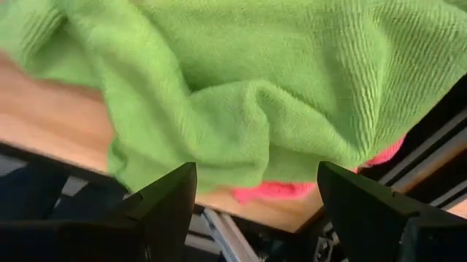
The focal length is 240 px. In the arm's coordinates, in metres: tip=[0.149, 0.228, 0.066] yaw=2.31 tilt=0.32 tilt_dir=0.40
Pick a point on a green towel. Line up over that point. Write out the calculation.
Green towel: at (257, 87)
Spot straight below the gripper: (263, 128)
Offset right in the picture: about -0.005 m
Offset up in the picture: about 0.021 m
Picture right, in the arm's axes = (cos(yaw), sin(yaw)) = (cos(2.31), sin(2.31)) = (-0.674, 0.739)
Picture up, in the arm's axes = (-sin(yaw), cos(yaw)) = (-0.739, -0.674)
Move = offset right * picture right + offset up * picture up = -0.005 * (-0.674, 0.739) + 0.021 * (-0.739, -0.674) = (-0.012, -0.018) m
Target = tip + move = (0.149, 0.228) + (-0.012, -0.018) = (0.137, 0.210) m
Distance to move = sqrt((-0.012)^2 + (-0.018)^2) = 0.022 m
Lined up before moving (within 0.02 m)? 0.022 >= 0.02, so no
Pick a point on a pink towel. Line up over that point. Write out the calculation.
Pink towel: at (271, 190)
Spot straight below the gripper: (263, 128)
Offset right in the picture: about 0.012 m
Offset up in the picture: about -0.080 m
Picture right, in the arm's axes = (cos(yaw), sin(yaw)) = (cos(2.31), sin(2.31)) = (-0.674, 0.739)
Picture up, in the arm's axes = (-sin(yaw), cos(yaw)) = (-0.739, -0.674)
Move = offset right * picture right + offset up * picture up = 0.012 * (-0.674, 0.739) + (-0.080) * (-0.739, -0.674) = (0.051, 0.063) m
Target = tip + move = (0.149, 0.228) + (0.051, 0.063) = (0.200, 0.291) m
Distance to move = sqrt(0.051^2 + 0.063^2) = 0.081 m
Lined up before moving (within 0.02 m)? 0.081 >= 0.02, so no
